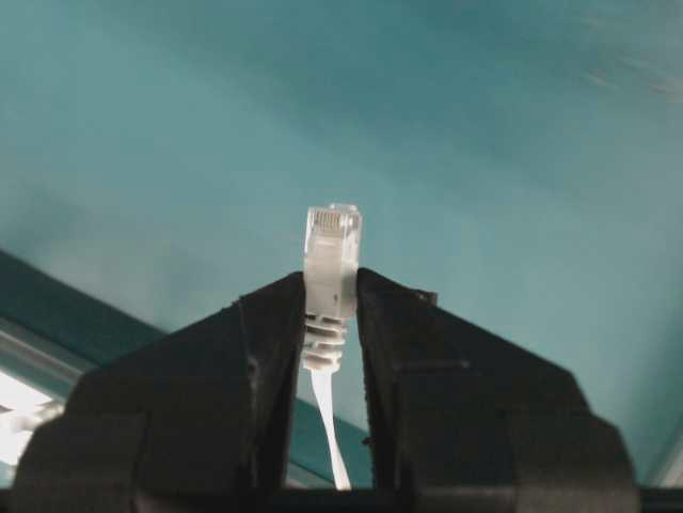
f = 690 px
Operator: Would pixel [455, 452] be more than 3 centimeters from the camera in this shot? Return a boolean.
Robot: True
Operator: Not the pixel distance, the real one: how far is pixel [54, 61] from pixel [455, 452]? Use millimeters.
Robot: 203 millimeters.
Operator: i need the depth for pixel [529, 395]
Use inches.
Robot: 3.2 inches.
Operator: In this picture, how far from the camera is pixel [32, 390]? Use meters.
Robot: 0.213 meters.
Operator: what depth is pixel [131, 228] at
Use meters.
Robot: 0.231 meters.
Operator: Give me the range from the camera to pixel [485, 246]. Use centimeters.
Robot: 21.4 centimeters.
